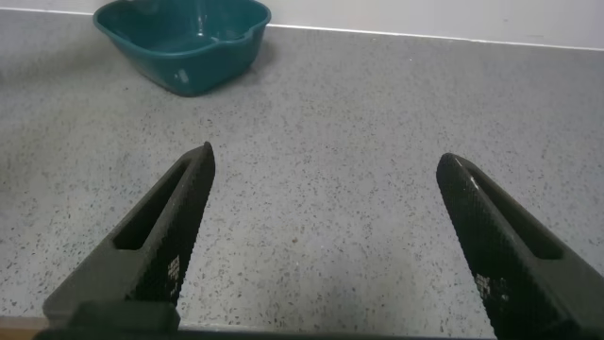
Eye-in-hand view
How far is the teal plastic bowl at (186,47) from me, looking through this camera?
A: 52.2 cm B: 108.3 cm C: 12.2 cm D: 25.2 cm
A

